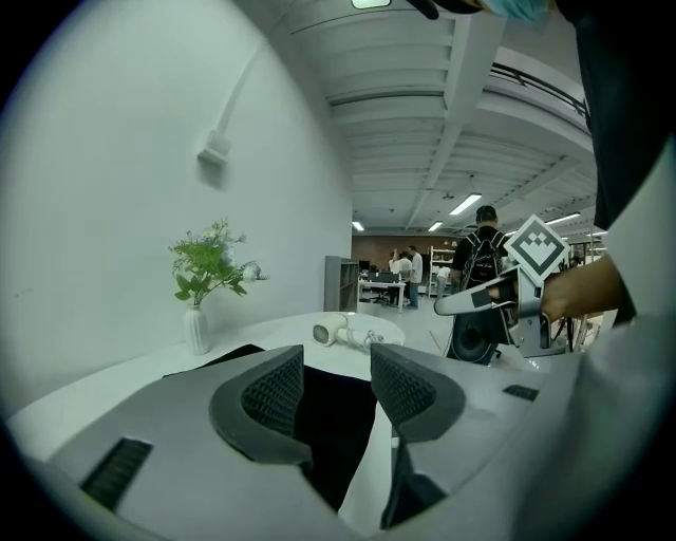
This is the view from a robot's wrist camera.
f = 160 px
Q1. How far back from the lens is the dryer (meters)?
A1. 0.43

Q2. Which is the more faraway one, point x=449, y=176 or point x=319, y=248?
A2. point x=449, y=176

